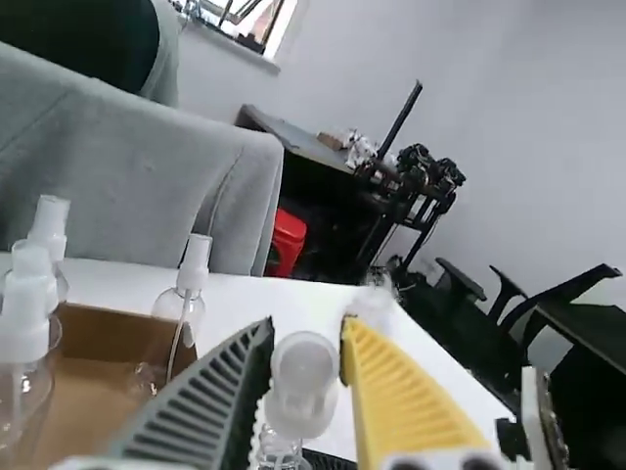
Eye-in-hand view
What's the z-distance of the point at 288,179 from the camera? 2.2 m.
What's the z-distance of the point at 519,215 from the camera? 2.3 m.
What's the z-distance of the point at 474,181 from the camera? 2.6 m.
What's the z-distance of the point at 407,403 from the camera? 0.1 m.
